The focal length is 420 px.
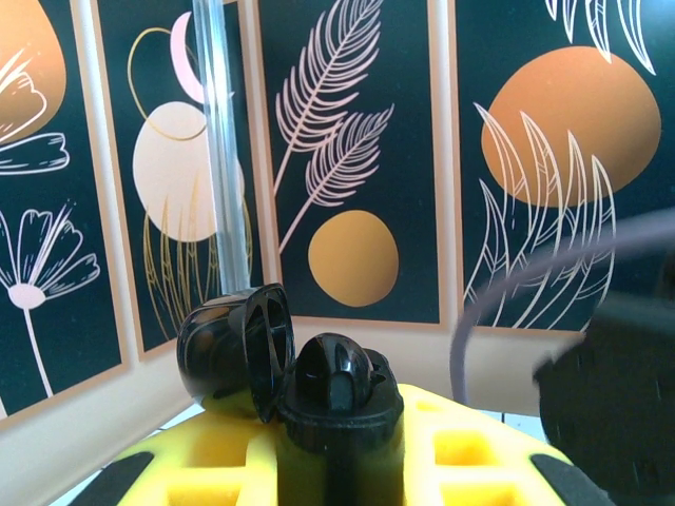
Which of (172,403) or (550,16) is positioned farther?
(172,403)

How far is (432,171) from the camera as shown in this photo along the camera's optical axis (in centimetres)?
69.3

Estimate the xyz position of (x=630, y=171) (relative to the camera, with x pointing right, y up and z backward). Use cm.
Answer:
(41.8, 11.9, -58.5)

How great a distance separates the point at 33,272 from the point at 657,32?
86.2 cm

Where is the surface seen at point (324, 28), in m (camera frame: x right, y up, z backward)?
(-0.019, 0.395, -0.724)

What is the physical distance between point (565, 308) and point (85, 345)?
71.0cm

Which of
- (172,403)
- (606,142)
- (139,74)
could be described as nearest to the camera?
(606,142)

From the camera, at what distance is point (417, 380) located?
754 mm

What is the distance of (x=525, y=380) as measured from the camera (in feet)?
2.233

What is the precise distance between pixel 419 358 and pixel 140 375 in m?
0.468

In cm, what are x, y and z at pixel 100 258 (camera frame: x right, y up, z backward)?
(-33.9, -0.5, -59.8)

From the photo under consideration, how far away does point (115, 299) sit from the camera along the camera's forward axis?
621 mm

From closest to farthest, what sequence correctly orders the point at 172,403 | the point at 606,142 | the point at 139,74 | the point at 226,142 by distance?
the point at 606,142 < the point at 139,74 < the point at 172,403 < the point at 226,142

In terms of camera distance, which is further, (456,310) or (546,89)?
(456,310)

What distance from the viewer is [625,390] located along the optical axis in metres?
0.142

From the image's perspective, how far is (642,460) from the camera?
0.436ft

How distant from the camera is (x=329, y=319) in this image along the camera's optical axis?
2.657ft

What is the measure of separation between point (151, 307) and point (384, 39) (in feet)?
1.921

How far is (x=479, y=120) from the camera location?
652 millimetres

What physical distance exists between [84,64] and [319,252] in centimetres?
46.8

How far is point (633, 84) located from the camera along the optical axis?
0.567m

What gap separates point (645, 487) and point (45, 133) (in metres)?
0.655
